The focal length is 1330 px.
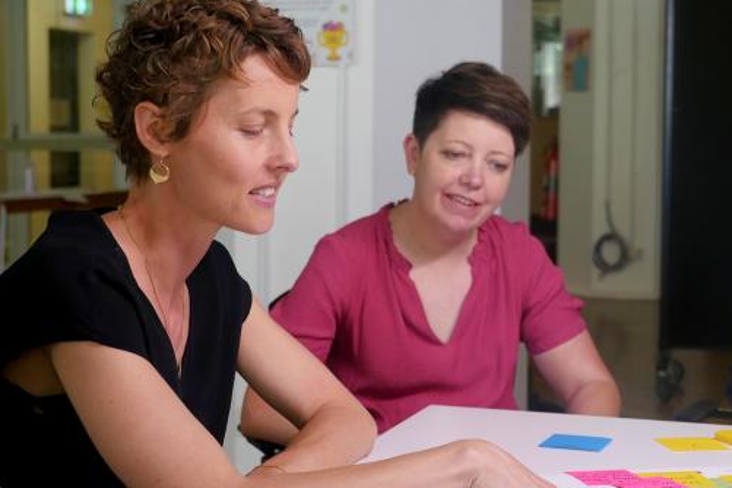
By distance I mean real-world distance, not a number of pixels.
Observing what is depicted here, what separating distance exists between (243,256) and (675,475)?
2341 millimetres

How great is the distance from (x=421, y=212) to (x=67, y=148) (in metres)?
8.09

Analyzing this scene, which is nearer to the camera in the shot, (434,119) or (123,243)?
(123,243)

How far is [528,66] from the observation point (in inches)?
190

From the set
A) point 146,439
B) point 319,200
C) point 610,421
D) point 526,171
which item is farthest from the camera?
point 526,171

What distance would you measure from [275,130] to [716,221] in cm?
487

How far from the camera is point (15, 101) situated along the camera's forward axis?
10661 millimetres

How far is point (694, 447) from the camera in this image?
2302 millimetres

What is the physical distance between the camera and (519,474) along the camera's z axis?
1704 mm

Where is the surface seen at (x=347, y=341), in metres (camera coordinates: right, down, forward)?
(-0.04, 0.22, 3.00)

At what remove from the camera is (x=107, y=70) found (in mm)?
2108

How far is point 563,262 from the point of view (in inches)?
421

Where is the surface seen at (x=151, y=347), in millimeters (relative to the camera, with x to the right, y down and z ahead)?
(-304, 146, 1897)

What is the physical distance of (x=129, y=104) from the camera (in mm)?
2067

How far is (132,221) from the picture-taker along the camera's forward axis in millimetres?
2084

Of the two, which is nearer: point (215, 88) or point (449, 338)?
point (215, 88)

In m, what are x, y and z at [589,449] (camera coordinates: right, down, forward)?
(0.39, 0.36, 2.29)

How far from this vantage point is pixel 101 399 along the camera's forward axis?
5.78 ft

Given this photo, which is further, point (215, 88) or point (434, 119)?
point (434, 119)

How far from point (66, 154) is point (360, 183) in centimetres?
744

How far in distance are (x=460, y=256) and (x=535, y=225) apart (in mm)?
9142

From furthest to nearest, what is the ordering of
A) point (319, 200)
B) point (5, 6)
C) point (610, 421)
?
point (5, 6)
point (319, 200)
point (610, 421)

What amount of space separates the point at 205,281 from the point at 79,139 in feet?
28.8
